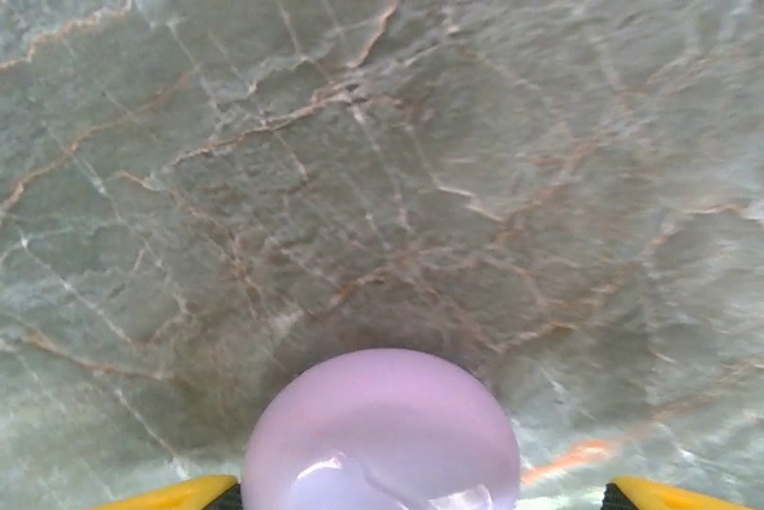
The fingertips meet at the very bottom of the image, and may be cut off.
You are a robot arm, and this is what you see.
Are my fingertips within 1.5 in of the round lilac case at (382,467)? (yes/no)
Answer:
Yes
